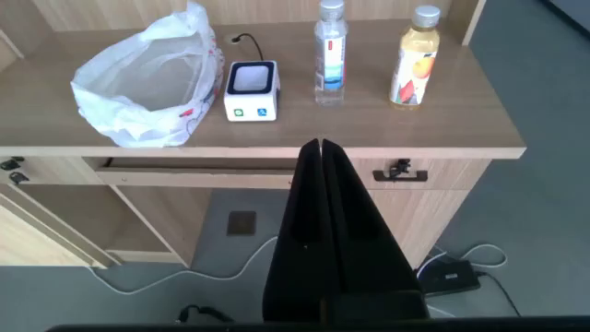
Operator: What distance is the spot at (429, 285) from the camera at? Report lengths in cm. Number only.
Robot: 107.7
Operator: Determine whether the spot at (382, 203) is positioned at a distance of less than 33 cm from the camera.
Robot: No.
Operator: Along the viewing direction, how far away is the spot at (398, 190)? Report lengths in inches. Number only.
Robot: 25.1
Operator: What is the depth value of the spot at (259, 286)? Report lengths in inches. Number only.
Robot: 38.3
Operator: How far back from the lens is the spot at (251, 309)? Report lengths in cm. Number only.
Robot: 93.8
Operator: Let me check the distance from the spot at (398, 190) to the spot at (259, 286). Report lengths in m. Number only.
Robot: 0.584
